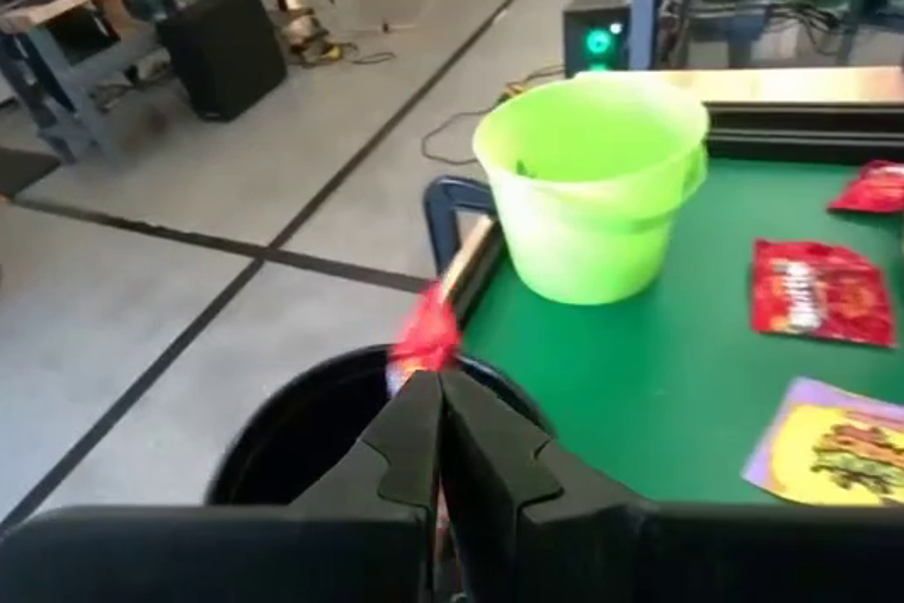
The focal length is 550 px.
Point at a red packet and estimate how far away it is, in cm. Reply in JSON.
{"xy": [818, 285], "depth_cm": 35.6}
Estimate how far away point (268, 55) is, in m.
3.375
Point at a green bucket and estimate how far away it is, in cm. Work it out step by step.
Position in the image: (589, 152)
Endpoints: (572, 78), (644, 286)
Size in pixels = √((644 − 572)² + (286 − 78)²) = 220 px
Real size ≈ 16.3 cm
Depth = focal length × real size / size in pixels = 550 × 16.3 / 220 = 40.8 cm
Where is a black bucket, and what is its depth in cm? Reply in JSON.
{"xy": [298, 435], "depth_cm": 26.3}
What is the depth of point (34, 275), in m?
2.468
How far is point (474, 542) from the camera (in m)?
0.079
